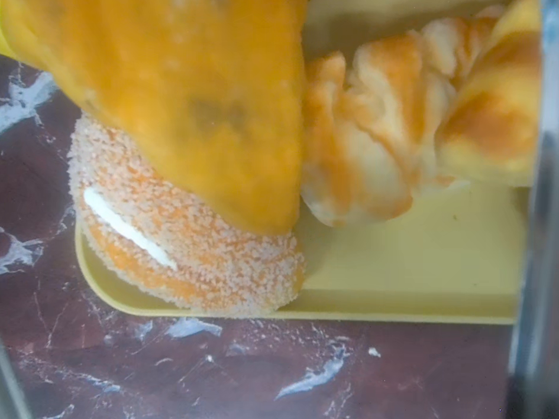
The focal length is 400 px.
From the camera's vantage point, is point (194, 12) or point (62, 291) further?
point (62, 291)

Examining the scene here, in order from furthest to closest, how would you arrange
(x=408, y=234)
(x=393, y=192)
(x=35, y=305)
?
(x=35, y=305), (x=408, y=234), (x=393, y=192)

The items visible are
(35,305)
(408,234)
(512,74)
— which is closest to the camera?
(512,74)

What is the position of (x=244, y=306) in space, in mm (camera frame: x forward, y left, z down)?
(153, 13, 35)

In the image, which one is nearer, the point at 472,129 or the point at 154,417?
the point at 472,129

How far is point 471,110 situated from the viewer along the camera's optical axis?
0.102 metres

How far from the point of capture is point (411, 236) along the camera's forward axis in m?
0.177

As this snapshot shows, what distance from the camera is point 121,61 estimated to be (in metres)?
0.102

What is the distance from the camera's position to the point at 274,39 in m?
0.111

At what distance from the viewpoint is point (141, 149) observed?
11.1 cm

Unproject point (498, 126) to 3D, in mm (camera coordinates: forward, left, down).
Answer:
(96, -54, -19)

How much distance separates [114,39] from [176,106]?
0.065 ft

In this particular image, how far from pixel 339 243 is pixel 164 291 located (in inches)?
3.09

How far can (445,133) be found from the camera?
10.6cm

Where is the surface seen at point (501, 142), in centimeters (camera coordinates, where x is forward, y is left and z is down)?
(9.6, -5.5, -1.5)

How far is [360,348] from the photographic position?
0.177 meters

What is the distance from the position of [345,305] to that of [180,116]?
0.105 metres

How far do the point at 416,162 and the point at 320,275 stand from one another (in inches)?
2.62

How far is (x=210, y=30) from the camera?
106 millimetres

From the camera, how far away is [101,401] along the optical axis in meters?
0.188

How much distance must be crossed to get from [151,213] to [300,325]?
83 mm

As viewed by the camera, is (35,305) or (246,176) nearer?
(246,176)

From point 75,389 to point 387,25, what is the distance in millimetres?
219
